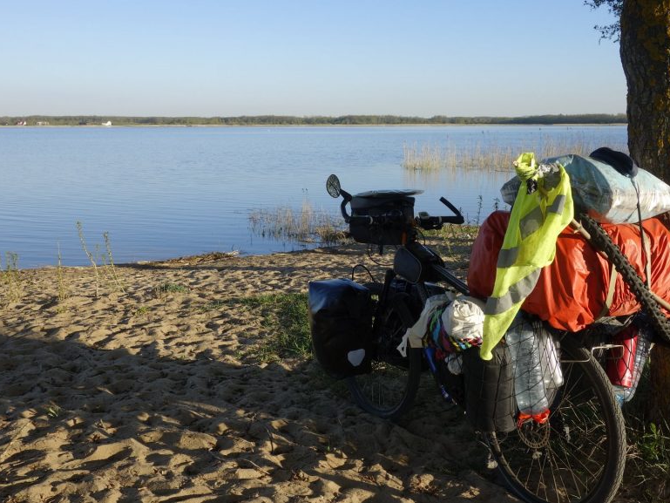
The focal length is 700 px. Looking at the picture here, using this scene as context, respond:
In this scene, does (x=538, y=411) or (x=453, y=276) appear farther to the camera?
(x=453, y=276)

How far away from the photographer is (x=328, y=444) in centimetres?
393

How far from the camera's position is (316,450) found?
12.6 ft

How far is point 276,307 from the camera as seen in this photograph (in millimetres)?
7219

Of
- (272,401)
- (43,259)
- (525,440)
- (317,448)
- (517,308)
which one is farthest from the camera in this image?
(43,259)

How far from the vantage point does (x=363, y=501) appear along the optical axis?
3256 millimetres

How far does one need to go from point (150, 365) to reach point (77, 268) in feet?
23.8

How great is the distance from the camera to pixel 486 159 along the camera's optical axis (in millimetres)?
31710

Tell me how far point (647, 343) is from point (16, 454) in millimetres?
3198

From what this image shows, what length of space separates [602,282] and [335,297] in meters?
1.92

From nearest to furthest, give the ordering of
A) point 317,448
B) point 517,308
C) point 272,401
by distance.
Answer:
point 517,308
point 317,448
point 272,401

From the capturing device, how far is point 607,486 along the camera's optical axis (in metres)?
2.97

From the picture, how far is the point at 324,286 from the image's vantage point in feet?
14.7

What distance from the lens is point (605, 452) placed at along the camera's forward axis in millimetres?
3347

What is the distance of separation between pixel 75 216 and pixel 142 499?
1728 cm

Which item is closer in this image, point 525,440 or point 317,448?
point 525,440

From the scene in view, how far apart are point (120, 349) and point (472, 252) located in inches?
148

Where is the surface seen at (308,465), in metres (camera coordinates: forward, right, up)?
(3.60, -0.13, -1.09)

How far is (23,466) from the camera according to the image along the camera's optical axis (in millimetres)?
3524

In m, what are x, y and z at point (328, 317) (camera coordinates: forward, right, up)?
(4.36, -0.04, -0.41)

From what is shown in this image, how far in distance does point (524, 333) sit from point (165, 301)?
5469 mm

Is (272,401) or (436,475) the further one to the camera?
(272,401)

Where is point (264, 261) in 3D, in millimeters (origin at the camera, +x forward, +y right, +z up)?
(12017, -1200, -163)
